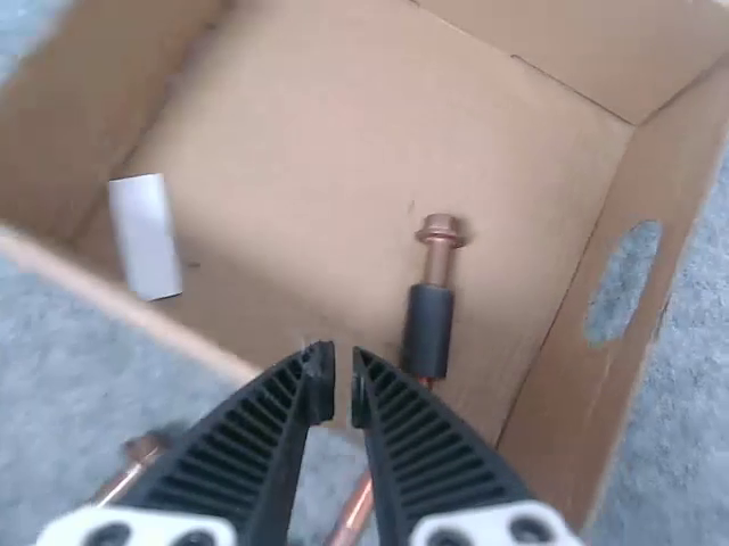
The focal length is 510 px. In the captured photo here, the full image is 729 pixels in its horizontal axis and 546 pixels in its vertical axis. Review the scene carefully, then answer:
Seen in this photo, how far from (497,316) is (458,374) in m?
0.03

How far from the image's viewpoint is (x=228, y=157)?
21.3cm

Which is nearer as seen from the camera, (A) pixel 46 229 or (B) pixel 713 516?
(A) pixel 46 229

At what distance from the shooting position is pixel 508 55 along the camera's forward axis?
0.24m

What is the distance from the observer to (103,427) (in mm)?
188

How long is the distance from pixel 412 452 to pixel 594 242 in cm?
16.2

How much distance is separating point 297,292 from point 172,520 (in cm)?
13.5

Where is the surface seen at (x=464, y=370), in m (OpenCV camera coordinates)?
(0.036, 0.039, 0.208)

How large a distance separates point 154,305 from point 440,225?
11.6cm

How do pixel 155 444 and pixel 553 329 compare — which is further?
pixel 553 329

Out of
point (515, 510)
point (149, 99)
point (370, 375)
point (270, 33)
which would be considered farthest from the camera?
point (270, 33)

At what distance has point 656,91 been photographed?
0.22 meters

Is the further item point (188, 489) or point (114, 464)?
point (114, 464)

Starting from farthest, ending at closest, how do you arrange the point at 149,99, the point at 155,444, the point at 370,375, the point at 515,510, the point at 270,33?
the point at 270,33
the point at 149,99
the point at 155,444
the point at 370,375
the point at 515,510

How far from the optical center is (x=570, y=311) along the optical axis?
20.8cm

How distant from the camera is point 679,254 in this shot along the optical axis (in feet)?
0.53

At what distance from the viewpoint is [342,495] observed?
7.64 inches

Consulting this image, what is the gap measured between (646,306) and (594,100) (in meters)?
0.12

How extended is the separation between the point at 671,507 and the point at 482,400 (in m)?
0.09

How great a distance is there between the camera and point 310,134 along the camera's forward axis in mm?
221

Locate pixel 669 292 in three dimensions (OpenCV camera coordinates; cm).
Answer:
(8.9, 0.6, 15.7)

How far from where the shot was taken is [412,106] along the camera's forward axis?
0.23 metres

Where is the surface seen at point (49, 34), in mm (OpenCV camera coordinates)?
(-94, -69, 147)
